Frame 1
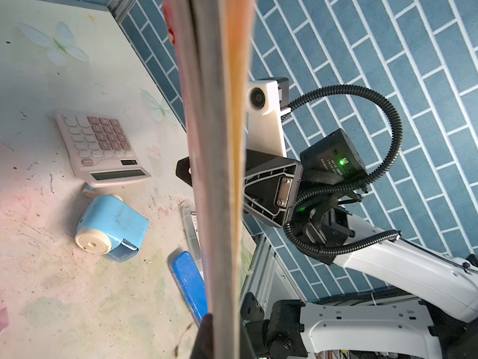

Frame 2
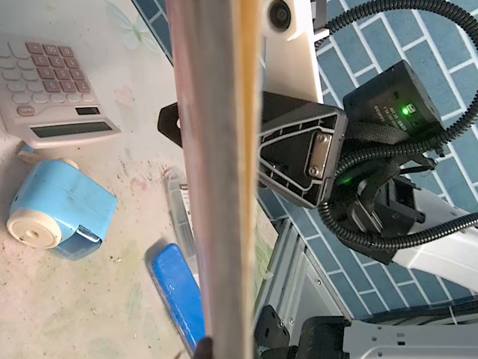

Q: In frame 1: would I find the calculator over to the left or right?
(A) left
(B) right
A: (A) left
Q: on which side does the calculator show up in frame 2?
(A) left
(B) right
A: (A) left
